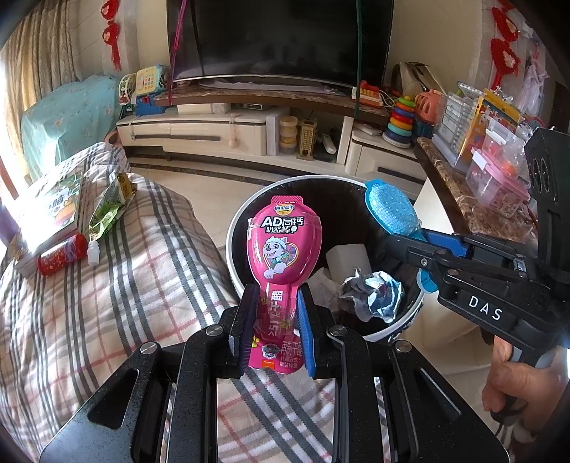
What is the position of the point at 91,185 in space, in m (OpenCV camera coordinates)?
(-0.342, -0.092, 0.297)

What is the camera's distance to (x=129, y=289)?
17.8 centimetres

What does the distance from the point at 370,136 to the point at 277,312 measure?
101.6 centimetres

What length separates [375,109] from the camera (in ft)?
2.586

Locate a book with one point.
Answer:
(49, 210)

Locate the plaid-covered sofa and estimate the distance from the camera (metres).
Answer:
[118,285], 0.179 metres

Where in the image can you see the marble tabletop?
[463,199]

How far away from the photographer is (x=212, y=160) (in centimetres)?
120.2

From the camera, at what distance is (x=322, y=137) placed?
3.688 feet

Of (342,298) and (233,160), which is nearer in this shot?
(342,298)

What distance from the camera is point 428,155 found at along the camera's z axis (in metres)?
0.523

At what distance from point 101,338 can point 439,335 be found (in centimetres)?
68.6

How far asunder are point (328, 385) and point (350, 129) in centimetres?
101.7

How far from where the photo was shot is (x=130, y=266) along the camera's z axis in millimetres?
195

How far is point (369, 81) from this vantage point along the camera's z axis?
774mm

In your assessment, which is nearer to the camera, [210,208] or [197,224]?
[197,224]

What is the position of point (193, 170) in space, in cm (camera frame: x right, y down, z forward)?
(-47.7, -37.6, 120.0)

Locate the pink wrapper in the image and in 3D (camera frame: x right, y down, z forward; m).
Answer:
[283, 245], at (0.005, 0.006, 0.120)

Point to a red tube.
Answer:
[62,255]

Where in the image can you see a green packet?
[106,210]

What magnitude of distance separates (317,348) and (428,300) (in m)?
0.640

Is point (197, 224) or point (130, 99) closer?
point (197, 224)

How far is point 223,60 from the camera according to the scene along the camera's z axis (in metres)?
0.913
